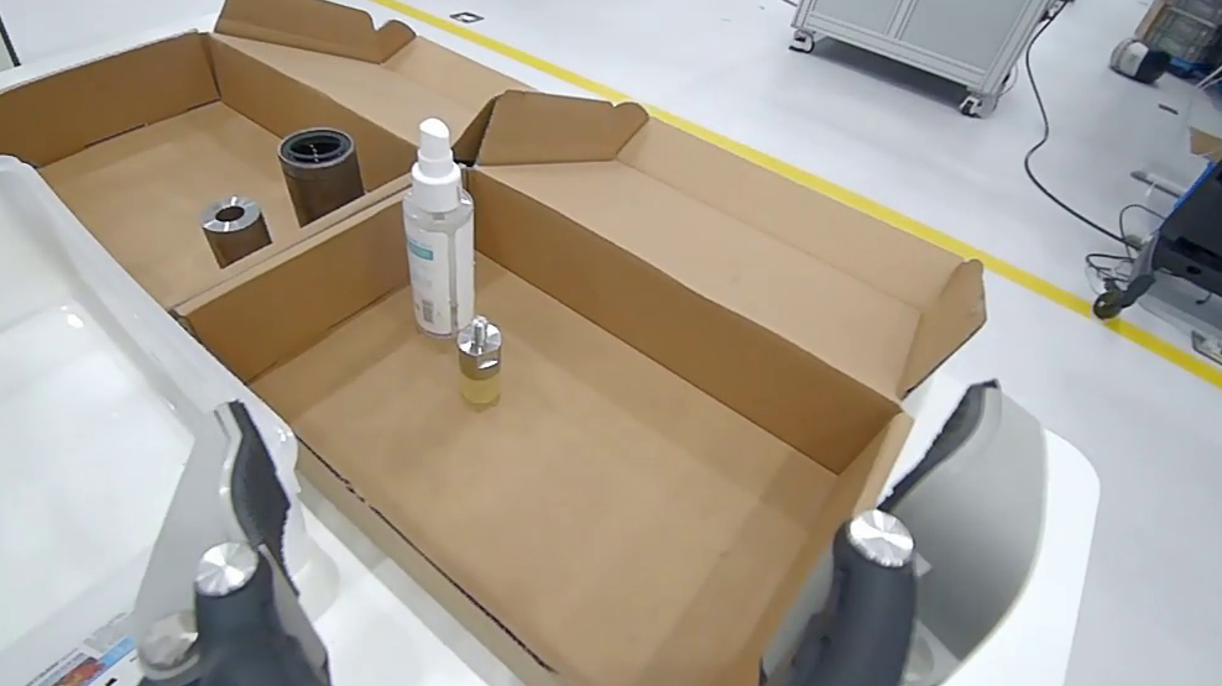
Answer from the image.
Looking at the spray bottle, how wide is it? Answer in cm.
About 3.8 cm

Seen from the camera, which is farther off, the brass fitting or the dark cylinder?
The dark cylinder

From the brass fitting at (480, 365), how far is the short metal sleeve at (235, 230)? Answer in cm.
About 18.5 cm

